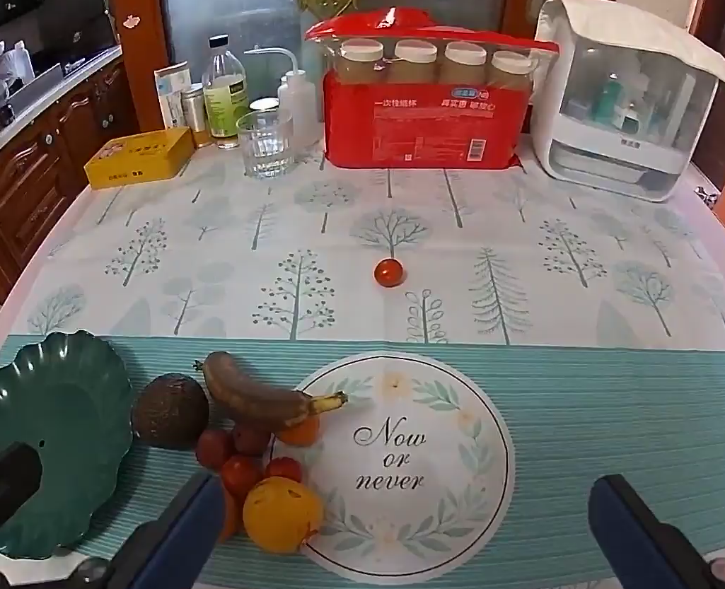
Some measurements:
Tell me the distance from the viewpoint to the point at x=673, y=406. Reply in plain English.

13.5 in or so.

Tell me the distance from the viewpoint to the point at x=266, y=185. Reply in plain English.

23.8 in or so.

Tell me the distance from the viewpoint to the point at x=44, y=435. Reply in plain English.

12.9 in or so.

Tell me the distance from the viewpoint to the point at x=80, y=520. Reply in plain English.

10.4 in or so.

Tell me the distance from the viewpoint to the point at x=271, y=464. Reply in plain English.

11.9 in or so.

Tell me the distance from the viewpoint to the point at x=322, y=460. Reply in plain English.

12.8 in or so.

